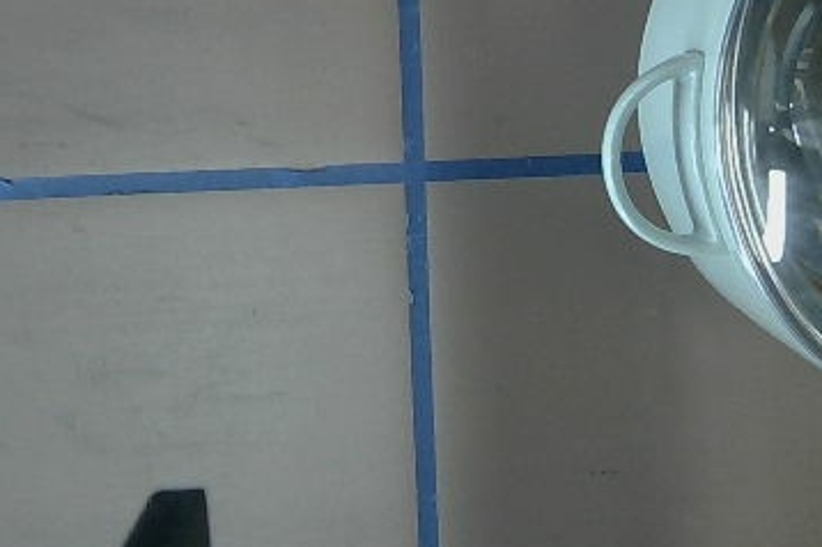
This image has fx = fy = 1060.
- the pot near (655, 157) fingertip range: 28.5 centimeters
